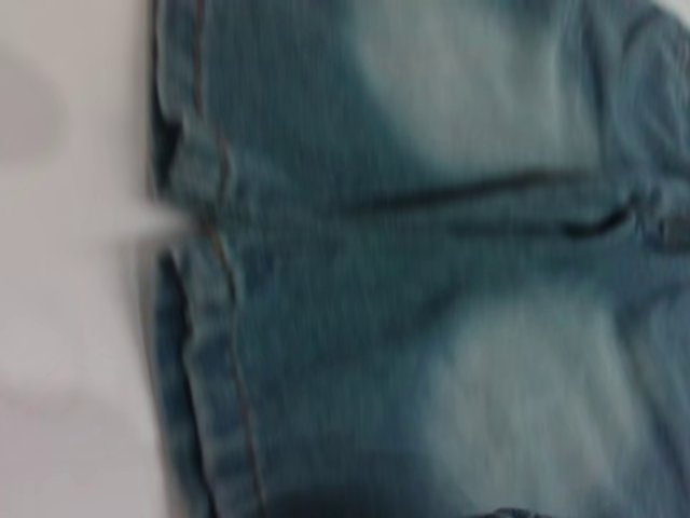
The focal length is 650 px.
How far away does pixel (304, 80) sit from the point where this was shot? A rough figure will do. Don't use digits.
twenty-four centimetres
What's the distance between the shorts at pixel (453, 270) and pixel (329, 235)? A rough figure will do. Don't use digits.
seven centimetres
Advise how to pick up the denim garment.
Pinch the fabric firmly at a hem and lift it slowly so it doesn't bunch up.
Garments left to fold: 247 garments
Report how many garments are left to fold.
There are 247 garments left to fold.
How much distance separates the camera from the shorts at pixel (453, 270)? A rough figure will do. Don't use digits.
twenty-seven centimetres
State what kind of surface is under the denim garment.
A plain white surface.
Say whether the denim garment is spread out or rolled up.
Spread out.
